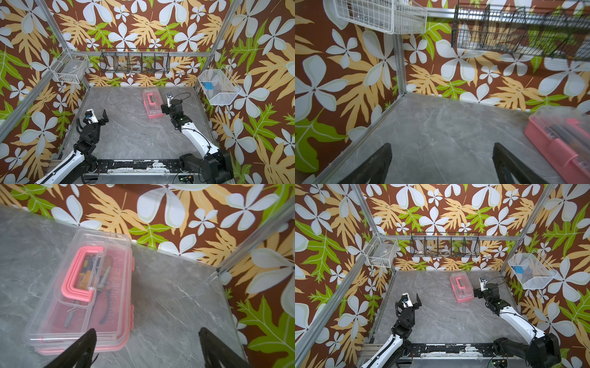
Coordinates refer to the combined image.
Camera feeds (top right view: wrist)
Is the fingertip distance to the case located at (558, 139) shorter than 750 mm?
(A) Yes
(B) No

(A)

